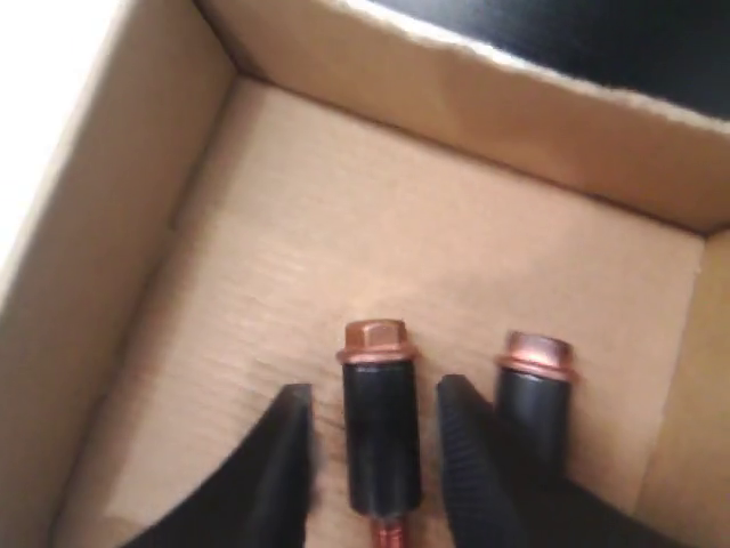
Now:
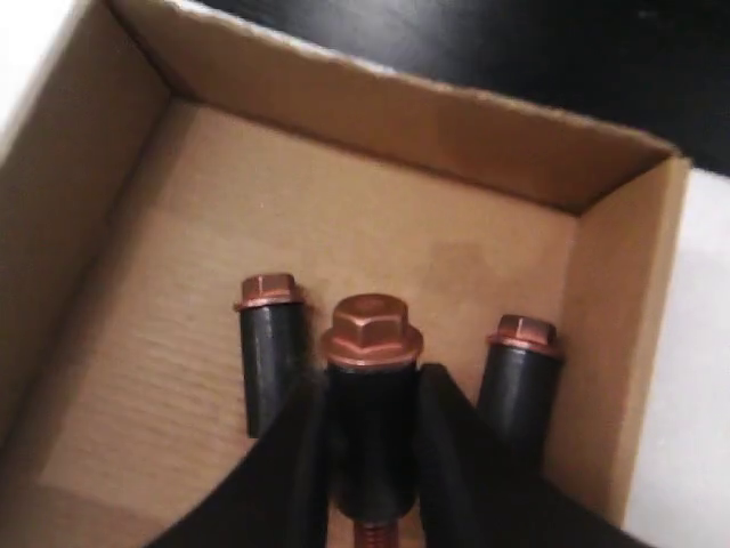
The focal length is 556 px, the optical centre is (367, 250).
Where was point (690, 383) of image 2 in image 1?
out of view
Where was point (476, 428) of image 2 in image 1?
on the gripper
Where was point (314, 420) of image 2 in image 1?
on the gripper
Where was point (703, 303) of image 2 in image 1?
out of view
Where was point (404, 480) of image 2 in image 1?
moved
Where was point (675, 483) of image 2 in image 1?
out of view
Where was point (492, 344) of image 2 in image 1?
moved
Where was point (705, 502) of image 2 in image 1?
out of view
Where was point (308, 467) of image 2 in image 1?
on the gripper
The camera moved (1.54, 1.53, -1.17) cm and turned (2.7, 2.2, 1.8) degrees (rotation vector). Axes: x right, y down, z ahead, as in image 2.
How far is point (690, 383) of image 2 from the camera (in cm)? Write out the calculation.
In image 1: out of view, so can't triangulate
Estimated depth: about 13.6 cm
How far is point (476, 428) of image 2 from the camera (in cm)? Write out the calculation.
In image 1: it moves with the camera, so can't triangulate
Estimated depth: about 9.2 cm
